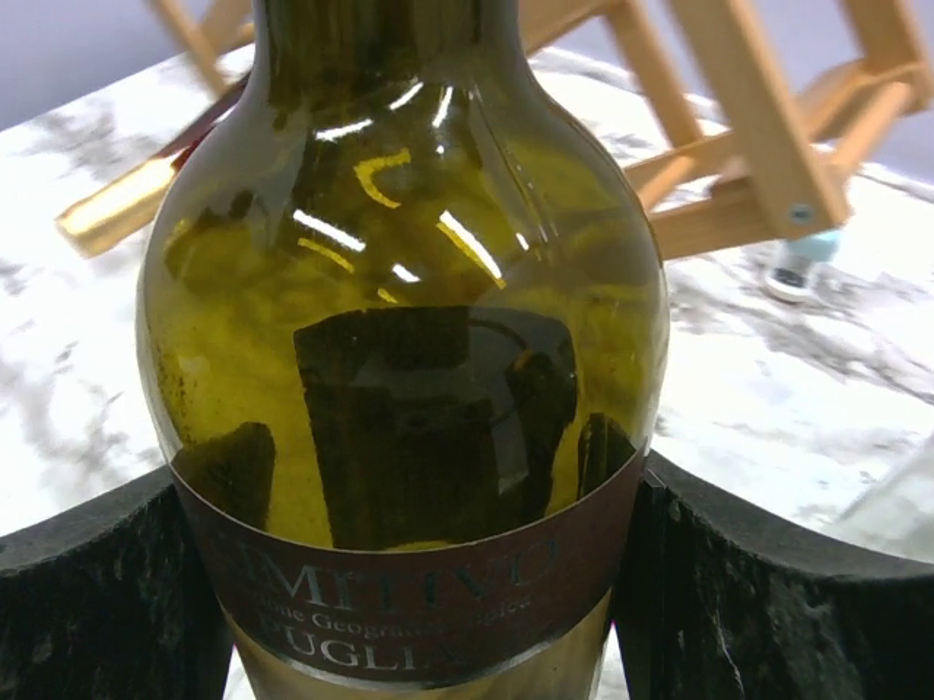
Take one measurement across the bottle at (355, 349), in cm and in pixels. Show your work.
Physical span ≈ 6.8 cm
Endpoints: (139, 349), (666, 349)
Span in pixels = 666 − 139 = 527 px
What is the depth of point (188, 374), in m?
0.073
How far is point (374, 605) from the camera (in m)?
0.074
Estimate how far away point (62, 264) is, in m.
0.407
